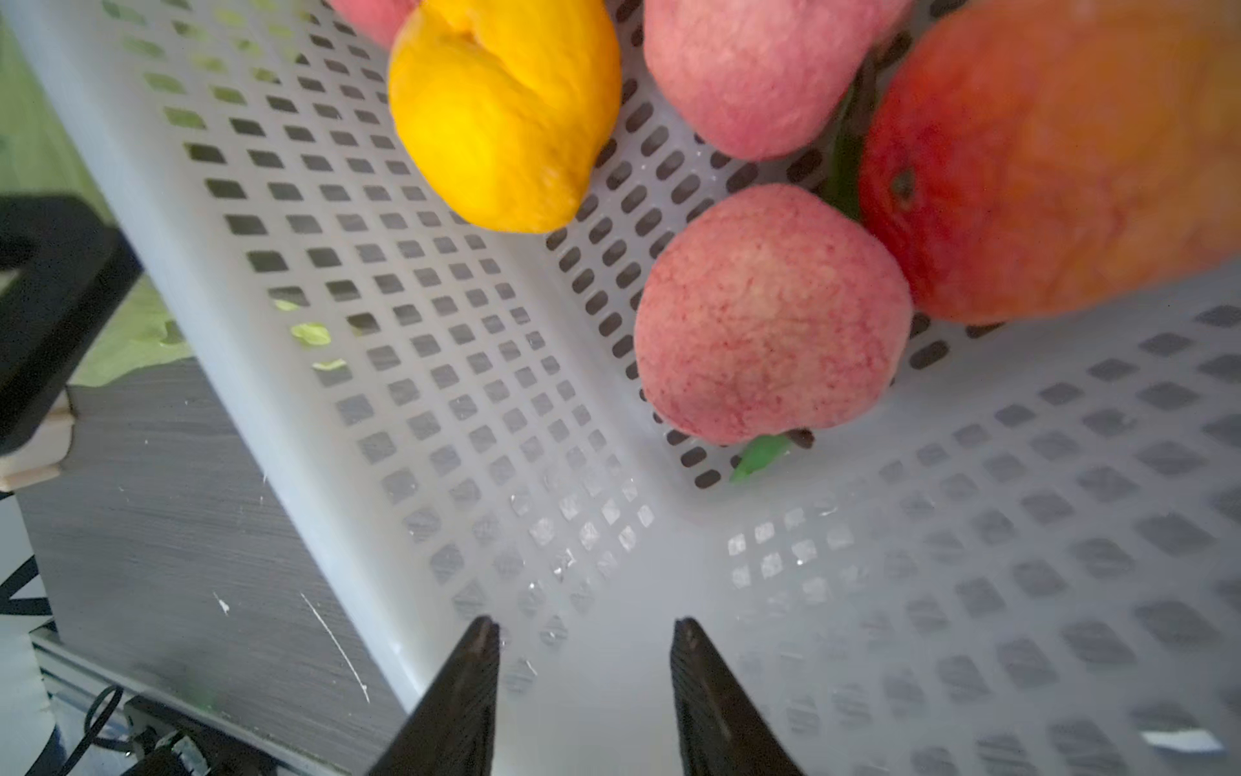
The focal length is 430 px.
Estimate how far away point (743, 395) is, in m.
0.111
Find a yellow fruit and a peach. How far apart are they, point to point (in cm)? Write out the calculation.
Yellow fruit: at (501, 71), depth ≈ 11.1 cm
Peach: at (773, 311), depth ≈ 10.2 cm
Difference in the image plane ≈ 8.8 cm
Depth difference = 11.1 - 10.2 = 0.9 cm
Total distance = √(difference in the image plane² + depth difference²) = √(8.8² + 0.9²) = 8.8 cm
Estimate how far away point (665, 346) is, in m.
0.118
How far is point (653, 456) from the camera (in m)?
0.175
